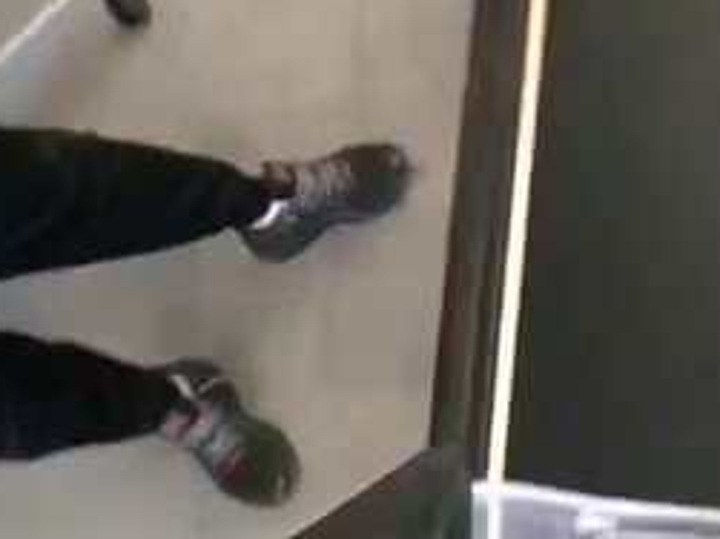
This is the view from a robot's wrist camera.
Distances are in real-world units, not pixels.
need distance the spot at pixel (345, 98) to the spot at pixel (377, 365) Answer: 0.41 meters.
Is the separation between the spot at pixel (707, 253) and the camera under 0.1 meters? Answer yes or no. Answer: No.
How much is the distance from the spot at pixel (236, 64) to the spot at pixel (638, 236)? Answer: 1.34 meters.
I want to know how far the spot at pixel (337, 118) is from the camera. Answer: 1.43 meters.
